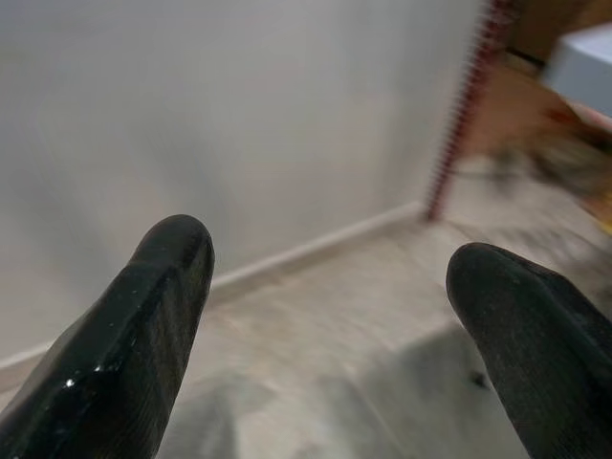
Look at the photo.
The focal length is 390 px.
1. Which object, pixel (440, 165) or pixel (176, 224), has more distance to the camera?
Pixel (440, 165) is further.
2. Camera distance of pixel (377, 122) in millimetres?
About 885 millimetres from the camera.
3. Quick one: depth of pixel (359, 185) in millimetres?
That's 990 millimetres.
4. In this photo, does pixel (297, 207) lie less than 420 millimetres from the point the shot was taken from? Write 1 for yes and 0 for no.
0
5. depth from camera for pixel (251, 392)
Report lengths in millimetres.
866 millimetres, roughly.
6. How distant is pixel (251, 392) from pixel (471, 73) in millimetres?
887 millimetres
